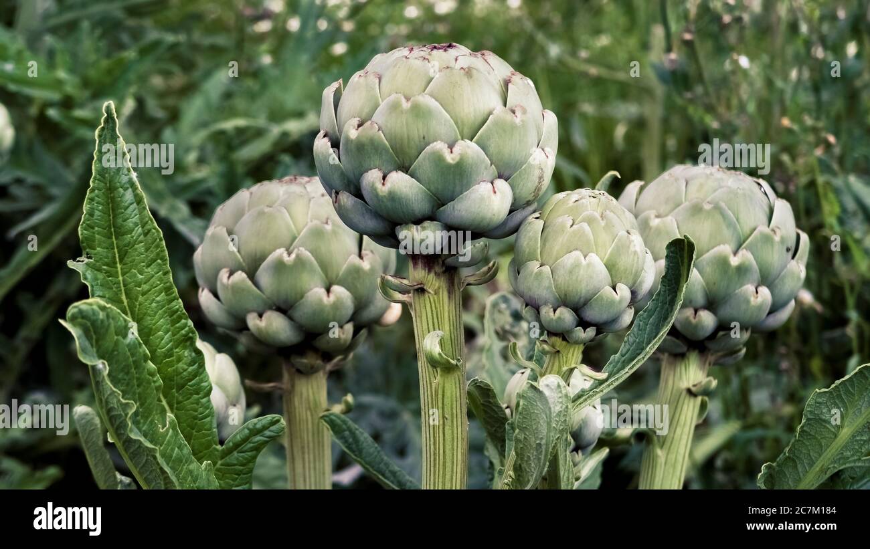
[request] Is the large silvery leaf near x=142, y=284 at less than 59 in from the camera? Write 1 for yes and 0 for no.
[reply] 1
[request] How far is the artichoke near x=434, y=144 from where the picture was taken? Roughly is fine.
[reply] 22 in
[request] distance from camera to the plant stem near x=442, y=379? Roughly is fine.
[reply] 24 in
[request] distance from camera to the spot at pixel x=598, y=309? Roughly is fine.
[reply] 24 in
[request] From the camera, how far is the spot at pixel x=634, y=352? Roughly is fine.
[reply] 24 in
[request] Find the depth of the spot at pixel x=305, y=219. Roughly is fine.
[reply] 26 in
[request] How far away does the spot at pixel x=850, y=471 sit from the point where this was shot? Roughly is fine.
[reply] 26 in
